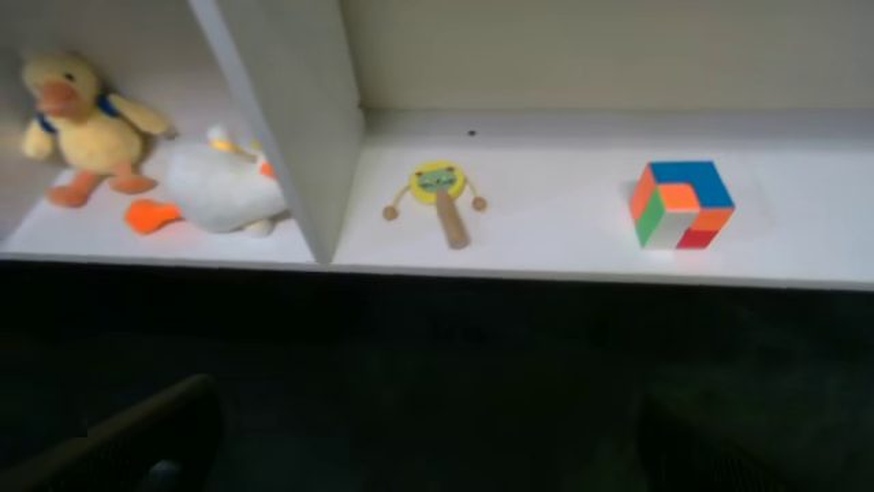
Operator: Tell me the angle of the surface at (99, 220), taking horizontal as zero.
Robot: 0°
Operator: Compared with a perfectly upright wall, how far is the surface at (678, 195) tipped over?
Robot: 88°
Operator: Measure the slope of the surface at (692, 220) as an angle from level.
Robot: 89°
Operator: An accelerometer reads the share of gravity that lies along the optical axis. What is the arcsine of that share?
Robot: 54°
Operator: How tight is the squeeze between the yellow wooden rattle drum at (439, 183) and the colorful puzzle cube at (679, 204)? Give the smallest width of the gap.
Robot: 4.8 in
